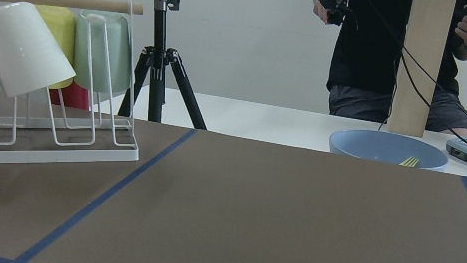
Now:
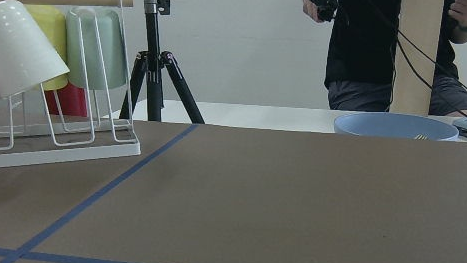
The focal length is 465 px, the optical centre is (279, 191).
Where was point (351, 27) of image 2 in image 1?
[359, 33]
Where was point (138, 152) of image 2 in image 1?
[136, 158]
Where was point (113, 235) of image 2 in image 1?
[107, 251]
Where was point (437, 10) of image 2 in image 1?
[443, 29]
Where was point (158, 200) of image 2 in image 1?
[152, 215]
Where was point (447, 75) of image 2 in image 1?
[447, 91]
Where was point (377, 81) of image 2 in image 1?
[378, 90]
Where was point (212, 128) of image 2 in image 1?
[211, 135]
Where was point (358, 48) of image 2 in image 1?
[363, 55]
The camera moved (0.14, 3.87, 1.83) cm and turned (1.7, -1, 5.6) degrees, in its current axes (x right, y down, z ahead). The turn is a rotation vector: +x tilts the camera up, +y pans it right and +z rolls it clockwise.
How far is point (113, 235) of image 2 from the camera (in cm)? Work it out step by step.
Match in image 1: (107, 251)
Lens distortion: small
Corrected for the turn = (107, 251) rotated by (-1.7, 1, -5.6) degrees = (123, 281)
Shift in y = 281 - 235 = 46 px
Pixels from centre = 281 - 191 = 90 px
Depth = (focal length * move down - pixels from centre * move ahead) / shift = (465 * 3.87 - 90 * 1.83) / 46 = (1799.55 - 164.7) / 46 = 1634.85 / 46 = 35.5 cm
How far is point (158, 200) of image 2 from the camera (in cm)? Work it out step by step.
Match in image 1: (152, 215)
Lens distortion: small
Corrected for the turn = (152, 215) rotated by (-1.7, 1, -5.6) degrees = (164, 241)
Shift in y = 241 - 200 = 41 px
Pixels from centre = 241 - 191 = 50 px
Depth = (focal length * move down - pixels from centre * move ahead) / shift = (465 * 3.87 - 50 * 1.83) / 41 = (1799.55 - 91.5) / 41 = 1708.05 / 41 = 41.7 cm
